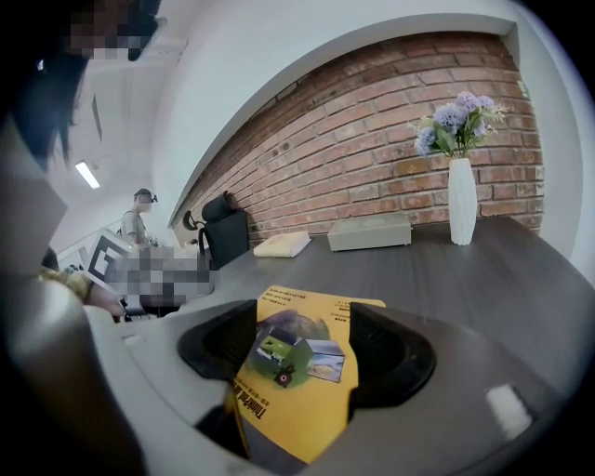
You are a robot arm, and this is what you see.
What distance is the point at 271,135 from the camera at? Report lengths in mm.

It's about 593 millimeters away.

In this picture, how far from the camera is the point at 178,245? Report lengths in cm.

Roughly 314.1 centimeters from the viewpoint.

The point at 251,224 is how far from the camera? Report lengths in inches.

It's 37.1 inches away.

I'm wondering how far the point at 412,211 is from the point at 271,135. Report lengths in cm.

About 69.9 centimeters, straight-line.

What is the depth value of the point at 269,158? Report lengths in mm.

Approximately 654 millimeters.

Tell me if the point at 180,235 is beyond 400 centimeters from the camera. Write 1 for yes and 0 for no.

0

